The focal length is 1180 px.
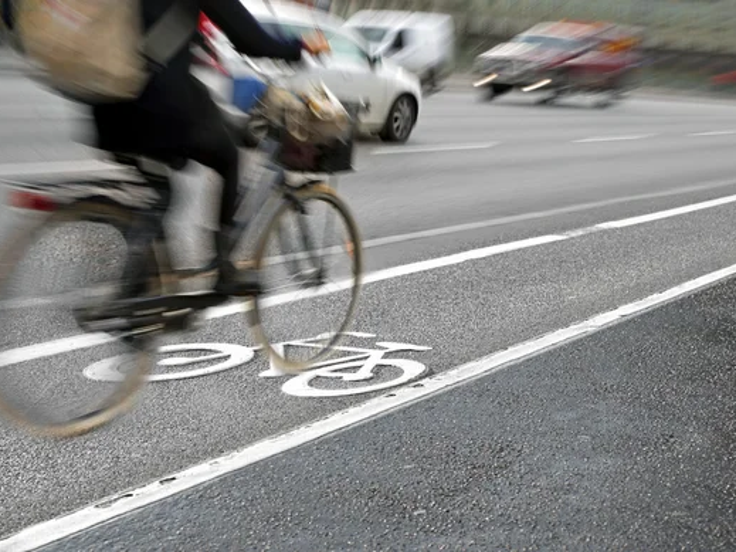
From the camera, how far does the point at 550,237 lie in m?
9.26

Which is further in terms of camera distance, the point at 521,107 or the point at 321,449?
the point at 521,107

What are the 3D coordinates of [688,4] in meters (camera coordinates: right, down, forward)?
(12.74, -10.77, 46.73)

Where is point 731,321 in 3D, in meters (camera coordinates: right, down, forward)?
(2.05, 0.26, 6.64)

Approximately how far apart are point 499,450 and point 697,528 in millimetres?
873

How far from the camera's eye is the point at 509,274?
7740mm

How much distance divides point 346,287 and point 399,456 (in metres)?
1.43

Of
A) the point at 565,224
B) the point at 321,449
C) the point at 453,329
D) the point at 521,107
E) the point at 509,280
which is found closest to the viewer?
the point at 321,449

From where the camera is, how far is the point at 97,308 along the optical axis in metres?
4.17

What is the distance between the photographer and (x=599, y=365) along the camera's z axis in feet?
18.3

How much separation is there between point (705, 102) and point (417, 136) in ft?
63.7

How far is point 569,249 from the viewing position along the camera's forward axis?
8818 mm

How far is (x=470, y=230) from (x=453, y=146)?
6.37m

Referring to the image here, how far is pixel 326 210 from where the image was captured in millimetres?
5357

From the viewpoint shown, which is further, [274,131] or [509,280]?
[509,280]

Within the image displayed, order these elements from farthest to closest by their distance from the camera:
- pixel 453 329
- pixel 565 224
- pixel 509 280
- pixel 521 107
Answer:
pixel 521 107 → pixel 565 224 → pixel 509 280 → pixel 453 329

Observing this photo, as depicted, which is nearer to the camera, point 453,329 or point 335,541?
point 335,541

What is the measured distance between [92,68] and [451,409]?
6.65 feet

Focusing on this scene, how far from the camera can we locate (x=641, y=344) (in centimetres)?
605

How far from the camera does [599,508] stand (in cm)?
386

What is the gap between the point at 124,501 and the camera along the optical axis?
3.76 meters

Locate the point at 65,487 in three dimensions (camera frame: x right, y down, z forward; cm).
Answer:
(-99, 69, 387)

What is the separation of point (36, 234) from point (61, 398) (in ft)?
2.27
